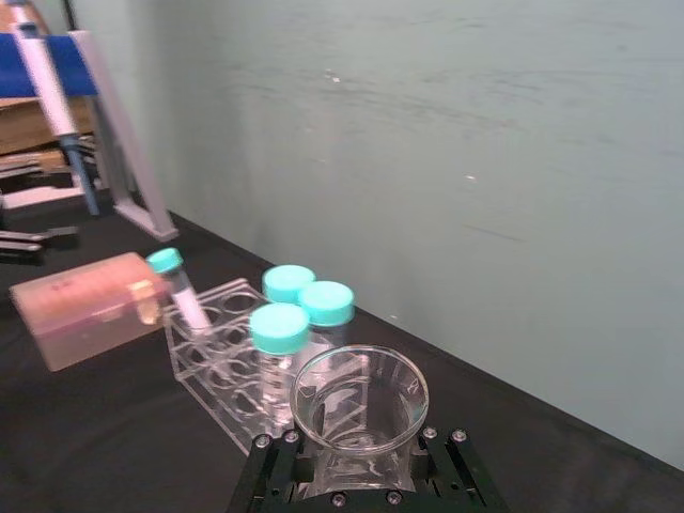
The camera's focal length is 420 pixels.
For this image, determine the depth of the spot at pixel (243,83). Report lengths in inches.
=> 41.2
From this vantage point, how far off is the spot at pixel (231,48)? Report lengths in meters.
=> 1.030
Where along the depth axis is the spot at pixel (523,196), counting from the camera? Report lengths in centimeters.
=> 67.4
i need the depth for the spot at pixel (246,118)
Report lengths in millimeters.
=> 1087
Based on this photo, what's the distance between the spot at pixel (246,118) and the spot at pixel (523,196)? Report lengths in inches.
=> 28.6
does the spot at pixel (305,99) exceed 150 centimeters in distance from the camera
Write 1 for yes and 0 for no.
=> 0
